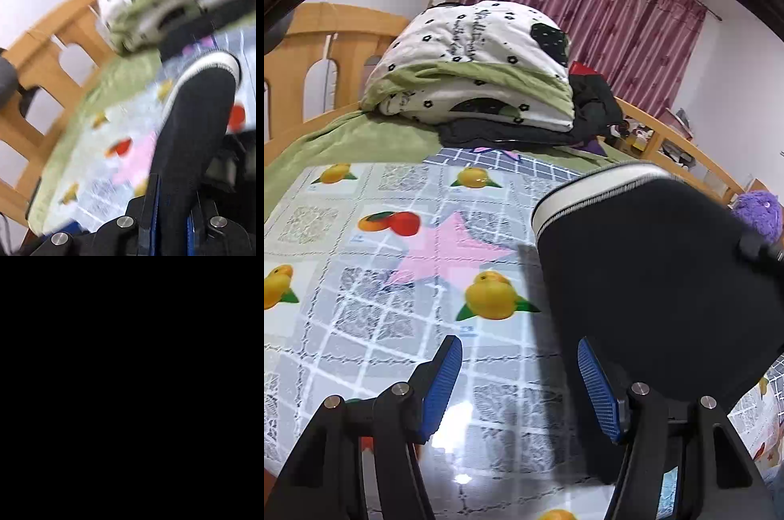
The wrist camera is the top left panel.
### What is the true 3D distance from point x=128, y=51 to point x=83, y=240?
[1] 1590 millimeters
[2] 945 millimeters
2

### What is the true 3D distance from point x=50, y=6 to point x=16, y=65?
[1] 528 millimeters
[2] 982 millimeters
2

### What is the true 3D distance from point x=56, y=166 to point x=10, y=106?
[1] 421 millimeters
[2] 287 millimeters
2

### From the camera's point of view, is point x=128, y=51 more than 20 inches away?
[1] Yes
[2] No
1

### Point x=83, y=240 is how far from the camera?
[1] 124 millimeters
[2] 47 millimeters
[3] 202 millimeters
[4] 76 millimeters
4

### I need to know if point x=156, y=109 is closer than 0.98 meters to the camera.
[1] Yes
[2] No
1

